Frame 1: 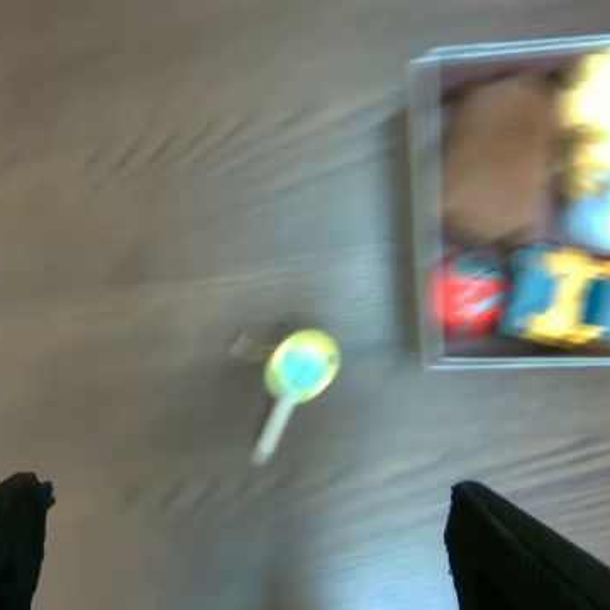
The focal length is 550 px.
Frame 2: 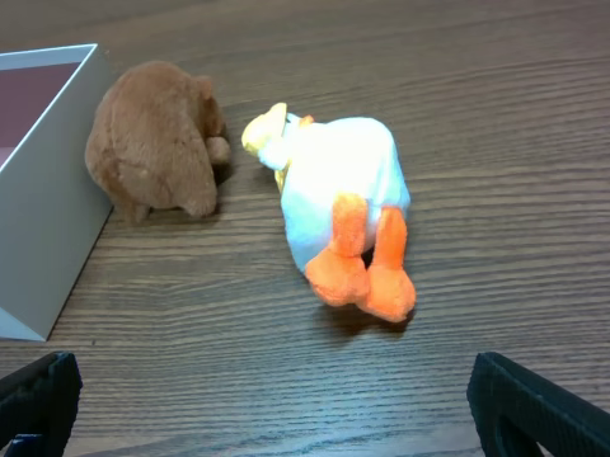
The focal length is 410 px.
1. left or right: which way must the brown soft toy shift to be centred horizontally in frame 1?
left
